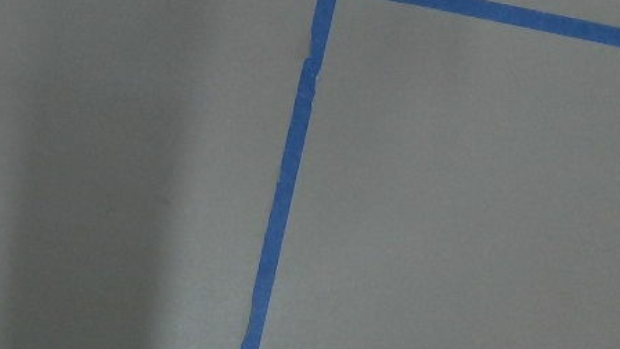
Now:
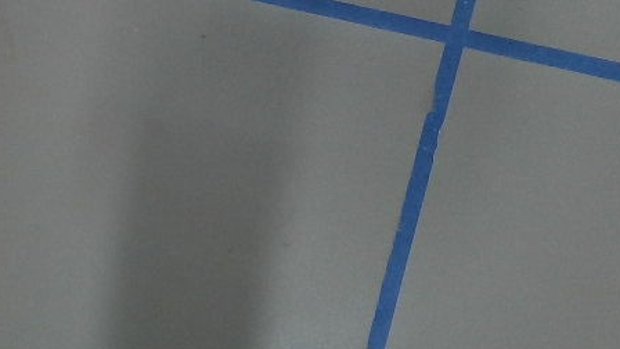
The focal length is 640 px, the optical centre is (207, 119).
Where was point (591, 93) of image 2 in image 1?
[465, 33]
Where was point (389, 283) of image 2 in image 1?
[272, 235]
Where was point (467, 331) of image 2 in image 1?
[349, 278]
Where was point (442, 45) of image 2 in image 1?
out of view
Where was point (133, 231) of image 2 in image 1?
[5, 198]
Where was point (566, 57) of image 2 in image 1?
out of view
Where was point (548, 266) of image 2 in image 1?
[426, 209]
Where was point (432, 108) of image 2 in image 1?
[309, 54]
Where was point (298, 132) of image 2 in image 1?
[174, 84]
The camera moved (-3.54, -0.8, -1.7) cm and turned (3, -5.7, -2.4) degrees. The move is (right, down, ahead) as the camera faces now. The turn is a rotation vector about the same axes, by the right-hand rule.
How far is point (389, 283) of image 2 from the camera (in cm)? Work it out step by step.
Match in image 1: (272, 235)
Lens distortion: small
Without the rotation = (272, 235) rotated by (-3, 5.7, 2.4) degrees = (333, 276)
Parallax in x = 333 - 389 = -56 px
Pixels from centre = 333 - 207 = 126 px
Depth = (focal length * move right - pixels from centre * move ahead) / parallax = (640 * (-3.54) - 126 * (-1.7)) / (-56) = (-2265.6 - (-214.2)) / (-56) = -2051.4 / (-56) = 36.6 cm
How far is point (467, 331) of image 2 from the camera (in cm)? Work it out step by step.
Match in image 1: (349, 278)
Lens distortion: small
Without the rotation = (349, 278) rotated by (-3, 5.7, 2.4) degrees = (412, 326)
Parallax in x = 412 - 467 = -55 px
Pixels from centre = 412 - 207 = 205 px
Depth = (focal length * move right - pixels from centre * move ahead) / parallax = (640 * (-3.54) - 205 * (-1.7)) / (-55) = (-2265.6 - (-348.5)) / (-55) = -1917.1 / (-55) = 34.9 cm
